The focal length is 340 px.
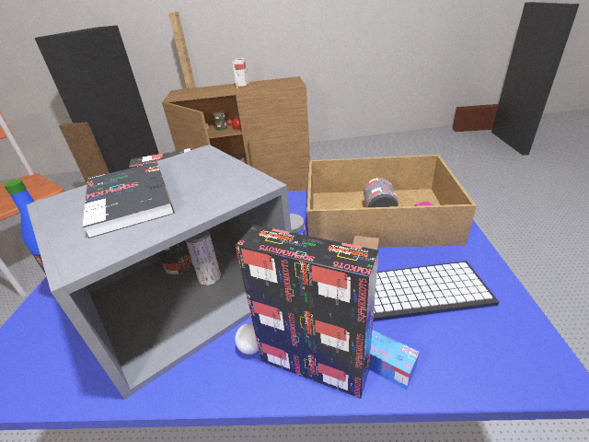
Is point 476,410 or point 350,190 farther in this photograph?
point 350,190

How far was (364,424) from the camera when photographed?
1137 millimetres

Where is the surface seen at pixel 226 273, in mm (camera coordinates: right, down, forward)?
(-165, 129, 816)

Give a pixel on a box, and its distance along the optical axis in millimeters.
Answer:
(392,359), 561 millimeters

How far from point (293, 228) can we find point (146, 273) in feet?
1.276

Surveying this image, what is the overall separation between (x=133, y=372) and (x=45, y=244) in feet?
0.897

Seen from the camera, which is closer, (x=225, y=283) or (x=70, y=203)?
(x=70, y=203)

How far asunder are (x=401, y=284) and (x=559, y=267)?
4.681ft

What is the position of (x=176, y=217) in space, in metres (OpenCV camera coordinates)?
(-0.200, -0.005, 0.567)

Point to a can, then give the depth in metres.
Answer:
(203, 258), 0.738 metres

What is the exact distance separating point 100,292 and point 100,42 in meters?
2.288

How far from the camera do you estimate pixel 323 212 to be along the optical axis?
825 millimetres

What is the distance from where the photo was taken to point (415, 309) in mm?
684

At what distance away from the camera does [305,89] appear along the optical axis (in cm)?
205.7

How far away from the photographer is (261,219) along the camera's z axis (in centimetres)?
74.6

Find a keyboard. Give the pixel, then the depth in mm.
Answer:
[430,291], 720 mm

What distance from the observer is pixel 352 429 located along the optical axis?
1.129m

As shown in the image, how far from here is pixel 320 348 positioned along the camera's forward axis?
0.526 meters

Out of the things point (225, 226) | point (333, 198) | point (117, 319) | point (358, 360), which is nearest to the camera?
point (358, 360)

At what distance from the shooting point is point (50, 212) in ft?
2.023
